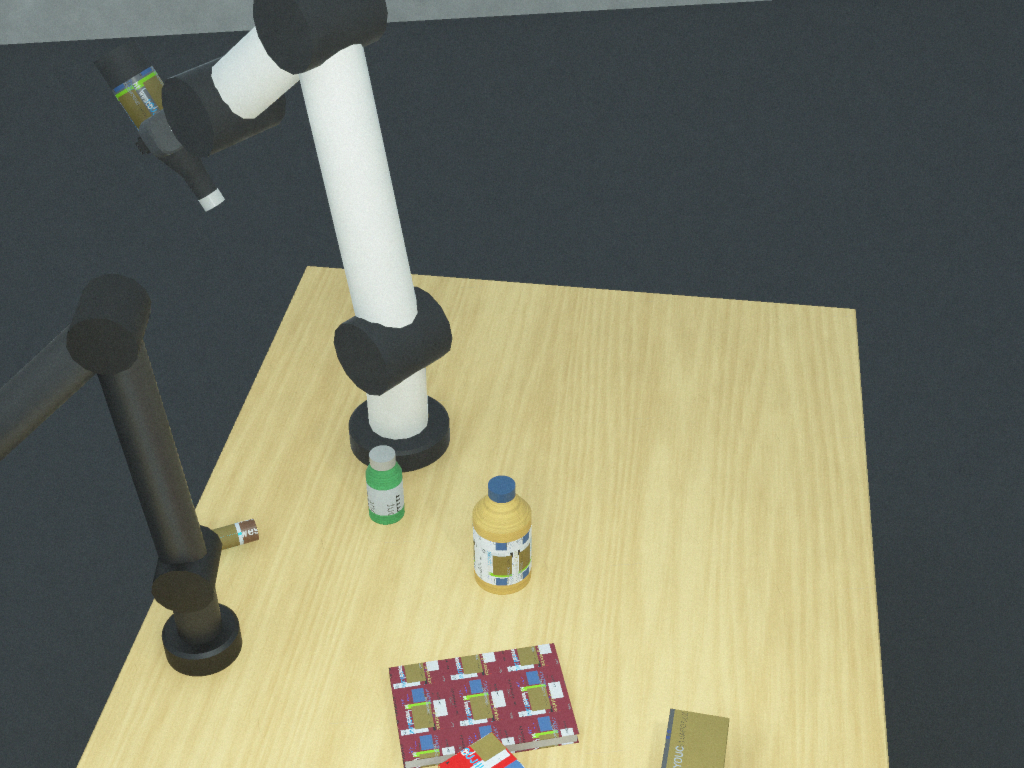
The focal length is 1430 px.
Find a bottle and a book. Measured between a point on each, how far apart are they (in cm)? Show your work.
Bottle: pixel (502, 538), depth ≈ 153.8 cm
Book: pixel (481, 704), depth ≈ 145.5 cm
Difference in the image plane ≈ 16.2 cm
Depth difference = 153.8 − 145.5 = 8.3 cm
Distance = √(difference in the image plane² + depth difference²) = √(16.2² + 8.3²) = 18.2 cm
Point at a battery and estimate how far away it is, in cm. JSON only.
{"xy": [237, 533], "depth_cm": 163.9}
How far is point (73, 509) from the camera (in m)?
2.585
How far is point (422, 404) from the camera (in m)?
1.739
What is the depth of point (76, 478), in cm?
265.0
